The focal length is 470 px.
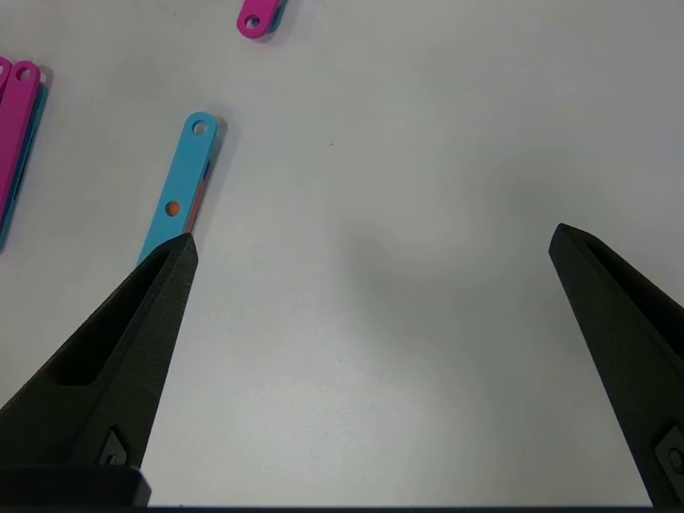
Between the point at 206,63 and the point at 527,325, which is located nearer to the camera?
the point at 527,325

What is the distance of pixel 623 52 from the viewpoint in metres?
0.256

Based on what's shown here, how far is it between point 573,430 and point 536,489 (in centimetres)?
3.4

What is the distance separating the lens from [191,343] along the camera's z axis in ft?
0.859

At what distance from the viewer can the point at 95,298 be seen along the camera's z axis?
0.900 feet

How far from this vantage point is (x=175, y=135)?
0.931 feet

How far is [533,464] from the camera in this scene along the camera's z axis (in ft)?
0.749

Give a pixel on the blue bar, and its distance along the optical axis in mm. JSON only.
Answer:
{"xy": [181, 185], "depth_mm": 265}

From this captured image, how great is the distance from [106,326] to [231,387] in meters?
0.177

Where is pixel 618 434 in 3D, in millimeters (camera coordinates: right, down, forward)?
(136, 87, 226)

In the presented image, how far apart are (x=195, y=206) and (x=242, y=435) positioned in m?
0.132

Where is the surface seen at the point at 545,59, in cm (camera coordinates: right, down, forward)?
(11.4, -11.1, 26.1)

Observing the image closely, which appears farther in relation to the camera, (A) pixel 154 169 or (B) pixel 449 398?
(A) pixel 154 169

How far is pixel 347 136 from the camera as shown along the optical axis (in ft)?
0.883

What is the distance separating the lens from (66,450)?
0.214 ft

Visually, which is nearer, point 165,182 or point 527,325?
point 527,325

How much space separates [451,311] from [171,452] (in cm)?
17.2

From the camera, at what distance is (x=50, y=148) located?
0.964ft
